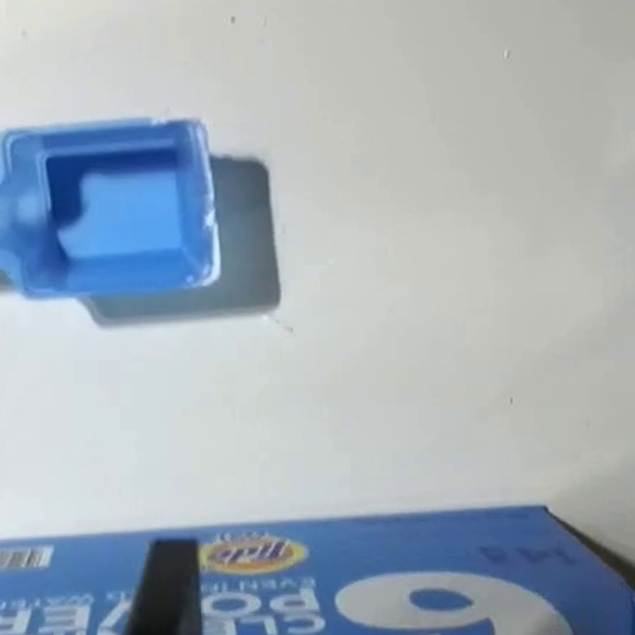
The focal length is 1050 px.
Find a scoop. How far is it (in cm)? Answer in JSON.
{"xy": [81, 213], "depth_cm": 41.6}
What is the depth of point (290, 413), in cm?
46.5
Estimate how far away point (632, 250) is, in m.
0.47
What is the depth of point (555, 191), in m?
0.46
